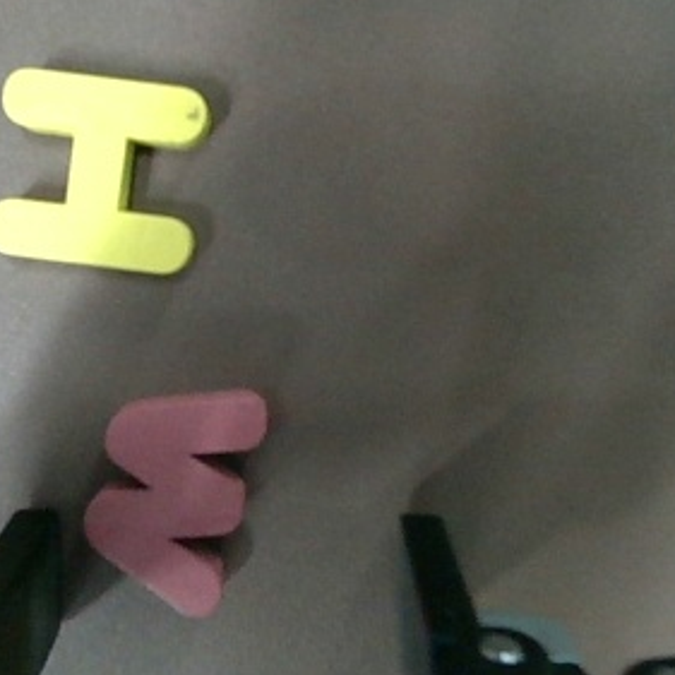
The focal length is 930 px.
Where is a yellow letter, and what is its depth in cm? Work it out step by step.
Pixel: (104, 114)
Opposite edges: (87, 263), (109, 77)
Size in pixels = √((109 - 87)² + (263 - 77)²) = 187 px
Actual size ≈ 2.9 cm
Distance = focal length · actual size / size in pixels = 930 · 2.9 / 187 = 14.4 cm
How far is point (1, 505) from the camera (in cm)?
15.3
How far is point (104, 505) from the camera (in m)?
0.146
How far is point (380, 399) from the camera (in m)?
0.152
